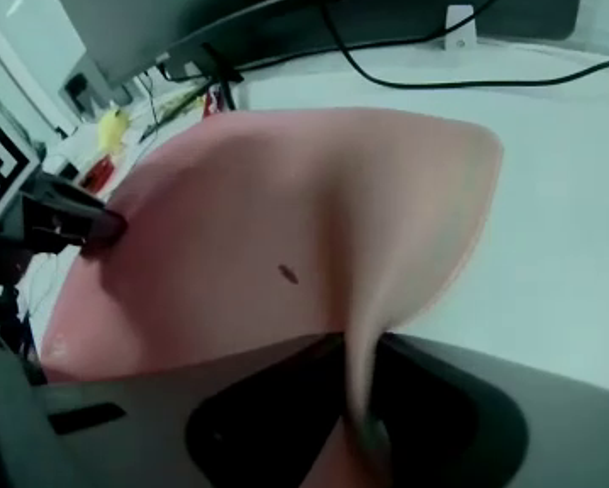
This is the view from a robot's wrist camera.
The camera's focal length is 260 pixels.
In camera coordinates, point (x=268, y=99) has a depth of 33.1 cm.
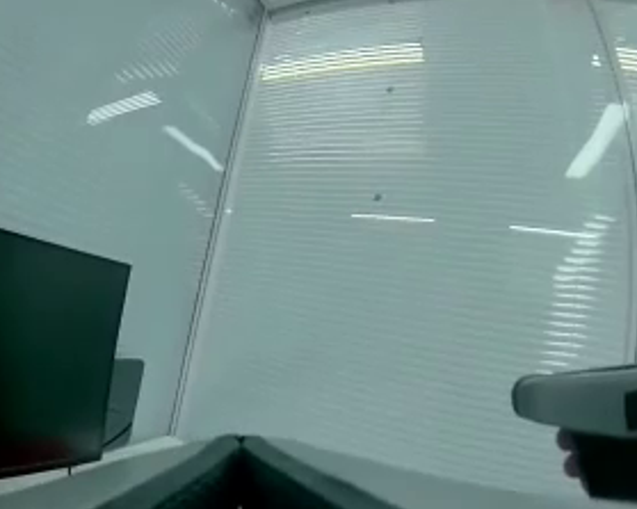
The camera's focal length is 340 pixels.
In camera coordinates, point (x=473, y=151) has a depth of 86.1 cm.
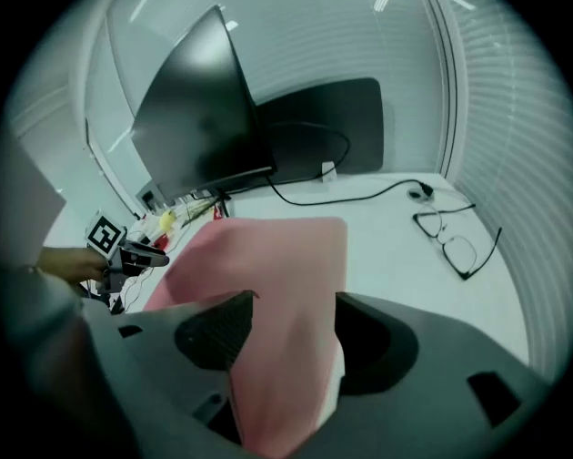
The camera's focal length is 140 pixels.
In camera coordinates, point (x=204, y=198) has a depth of 60.2 cm.
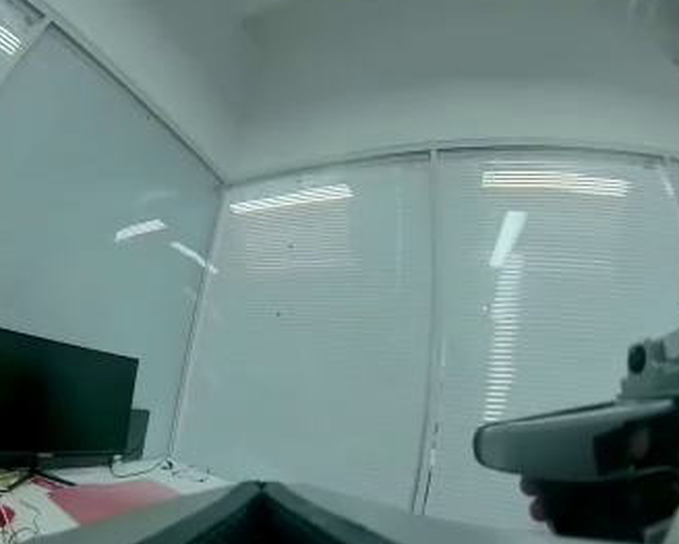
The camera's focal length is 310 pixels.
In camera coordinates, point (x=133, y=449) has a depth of 94.7 cm.
